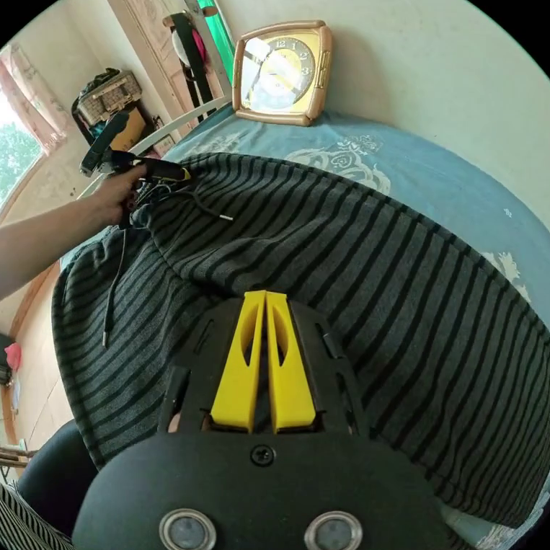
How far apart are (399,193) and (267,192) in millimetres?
243

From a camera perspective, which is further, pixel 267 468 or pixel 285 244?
pixel 285 244

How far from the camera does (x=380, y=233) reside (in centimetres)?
26.5

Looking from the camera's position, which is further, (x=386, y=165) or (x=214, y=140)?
(x=214, y=140)

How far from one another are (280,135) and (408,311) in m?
0.558

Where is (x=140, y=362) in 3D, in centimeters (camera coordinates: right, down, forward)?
(-18.9, 11.8, 22.7)

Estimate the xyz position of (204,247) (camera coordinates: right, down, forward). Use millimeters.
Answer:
(-107, -44, 297)

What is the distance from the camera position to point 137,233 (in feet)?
1.166

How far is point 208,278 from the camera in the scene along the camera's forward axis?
24.3cm

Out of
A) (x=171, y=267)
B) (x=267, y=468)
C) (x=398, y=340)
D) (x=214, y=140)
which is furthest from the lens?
(x=214, y=140)

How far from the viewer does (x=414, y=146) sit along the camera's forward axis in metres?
0.399

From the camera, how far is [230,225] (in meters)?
0.321

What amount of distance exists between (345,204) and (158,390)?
0.375 m

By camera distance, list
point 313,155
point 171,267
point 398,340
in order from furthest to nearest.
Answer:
1. point 313,155
2. point 171,267
3. point 398,340

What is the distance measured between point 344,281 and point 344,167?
0.283m

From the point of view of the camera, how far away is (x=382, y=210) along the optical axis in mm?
280

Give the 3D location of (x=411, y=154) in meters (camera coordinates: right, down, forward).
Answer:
(0.329, -0.298, 0.381)

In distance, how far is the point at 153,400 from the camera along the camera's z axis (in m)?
0.202

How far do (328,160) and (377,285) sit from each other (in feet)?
1.049

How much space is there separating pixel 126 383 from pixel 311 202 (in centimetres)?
39.0

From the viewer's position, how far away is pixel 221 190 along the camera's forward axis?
36.9 centimetres

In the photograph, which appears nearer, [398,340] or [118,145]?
[398,340]

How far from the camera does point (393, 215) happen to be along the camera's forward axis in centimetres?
27.3
